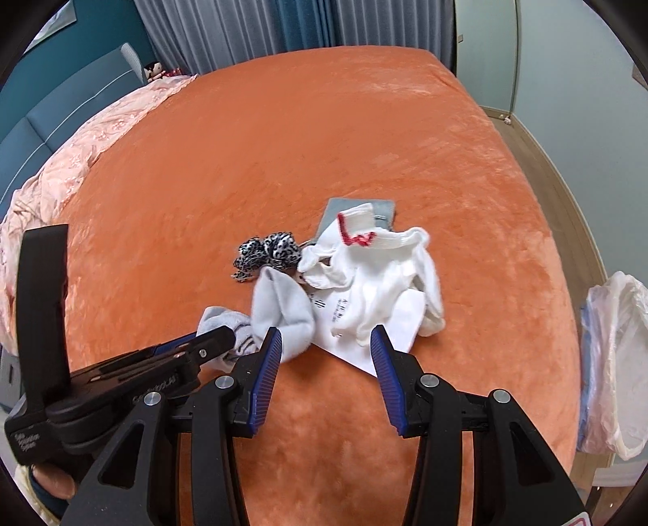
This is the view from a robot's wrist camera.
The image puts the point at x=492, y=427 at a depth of 5.4 cm.
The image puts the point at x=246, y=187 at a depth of 33.3 cm.
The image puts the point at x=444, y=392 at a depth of 7.1 cm.
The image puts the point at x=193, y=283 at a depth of 25.8 cm.
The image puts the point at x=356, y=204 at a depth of 27.4 cm.
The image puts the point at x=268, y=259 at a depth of 19.1 cm.
